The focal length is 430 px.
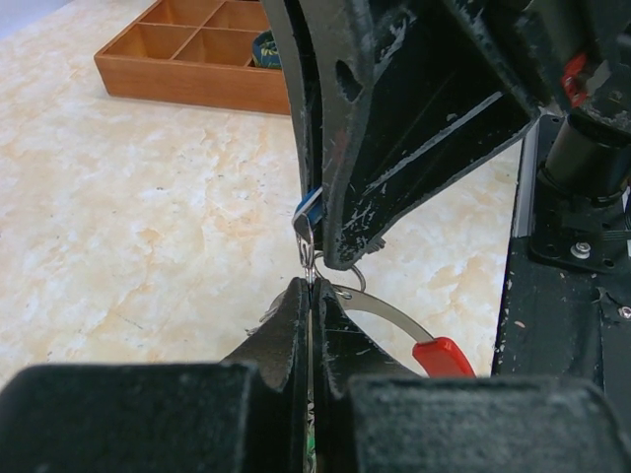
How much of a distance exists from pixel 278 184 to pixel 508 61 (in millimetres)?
305

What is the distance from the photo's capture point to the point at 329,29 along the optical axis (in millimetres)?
81

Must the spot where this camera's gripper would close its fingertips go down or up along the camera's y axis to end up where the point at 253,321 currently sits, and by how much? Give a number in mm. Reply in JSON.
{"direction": "down", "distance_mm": 41}

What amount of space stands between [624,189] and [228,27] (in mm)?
476

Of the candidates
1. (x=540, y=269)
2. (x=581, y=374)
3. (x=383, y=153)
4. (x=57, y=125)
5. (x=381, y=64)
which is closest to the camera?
(x=381, y=64)

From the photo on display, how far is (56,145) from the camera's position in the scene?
43.5cm

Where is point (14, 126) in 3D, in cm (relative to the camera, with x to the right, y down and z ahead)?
(-32.9, -12.0, 45.7)

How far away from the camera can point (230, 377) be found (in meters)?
0.034

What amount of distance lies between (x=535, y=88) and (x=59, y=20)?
0.753 meters

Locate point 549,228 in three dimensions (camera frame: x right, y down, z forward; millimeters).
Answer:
(188, -7, 342)

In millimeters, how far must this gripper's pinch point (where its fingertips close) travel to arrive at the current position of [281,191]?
246

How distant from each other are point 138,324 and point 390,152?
0.812 ft

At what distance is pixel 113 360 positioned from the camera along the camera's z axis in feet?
0.922

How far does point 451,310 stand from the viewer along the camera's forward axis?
30.4 centimetres

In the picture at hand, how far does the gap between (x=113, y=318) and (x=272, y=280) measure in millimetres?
116

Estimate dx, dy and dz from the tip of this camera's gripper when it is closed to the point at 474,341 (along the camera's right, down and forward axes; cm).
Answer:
(10.9, 5.2, 13.9)

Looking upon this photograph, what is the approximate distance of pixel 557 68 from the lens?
0.314 ft

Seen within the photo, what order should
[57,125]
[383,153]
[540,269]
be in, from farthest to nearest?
[57,125], [540,269], [383,153]

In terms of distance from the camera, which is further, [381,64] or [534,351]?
[534,351]

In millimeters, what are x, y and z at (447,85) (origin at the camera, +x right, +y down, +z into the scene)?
(33, -38, 107)

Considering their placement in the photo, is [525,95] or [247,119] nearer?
[525,95]

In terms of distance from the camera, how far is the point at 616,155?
0.317 m

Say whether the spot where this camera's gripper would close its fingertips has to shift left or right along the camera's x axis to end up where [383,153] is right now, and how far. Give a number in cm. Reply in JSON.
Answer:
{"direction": "right", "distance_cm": 1.9}

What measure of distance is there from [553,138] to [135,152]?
1.362 feet

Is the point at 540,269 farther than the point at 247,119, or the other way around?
the point at 247,119

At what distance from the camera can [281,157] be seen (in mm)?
417

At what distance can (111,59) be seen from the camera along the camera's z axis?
455mm
